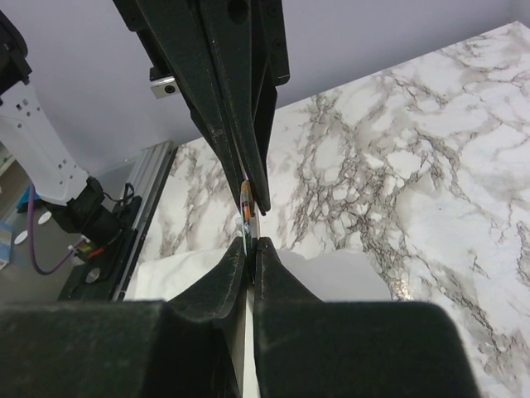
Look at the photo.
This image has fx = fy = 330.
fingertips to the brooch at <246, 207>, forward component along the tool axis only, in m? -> About 0.005m
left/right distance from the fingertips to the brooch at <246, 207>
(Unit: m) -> Left: 0.003m
